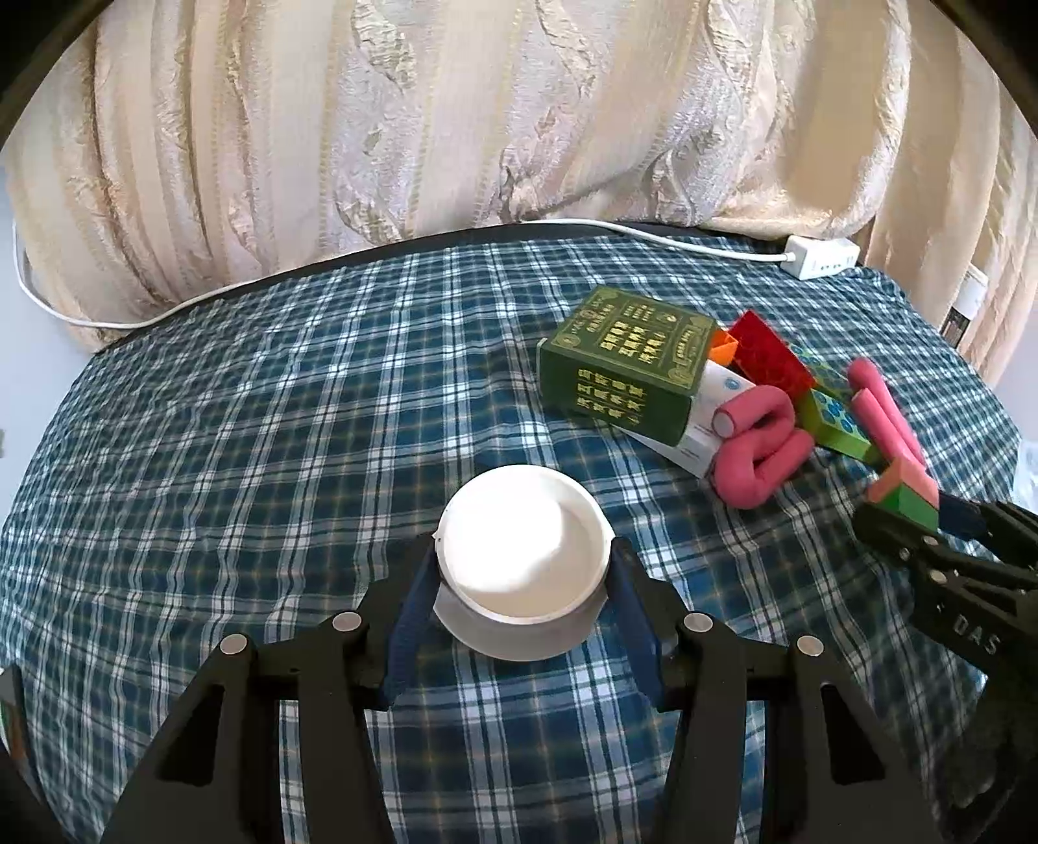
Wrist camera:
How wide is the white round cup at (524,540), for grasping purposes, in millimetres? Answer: 47 millimetres.
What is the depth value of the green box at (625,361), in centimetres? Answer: 15.1 centimetres.
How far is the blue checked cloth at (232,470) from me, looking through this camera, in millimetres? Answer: 181 millimetres.
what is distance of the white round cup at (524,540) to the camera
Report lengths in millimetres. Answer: 114 millimetres.
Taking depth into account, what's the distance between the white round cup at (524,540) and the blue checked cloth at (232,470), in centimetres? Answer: 17.6 centimetres.
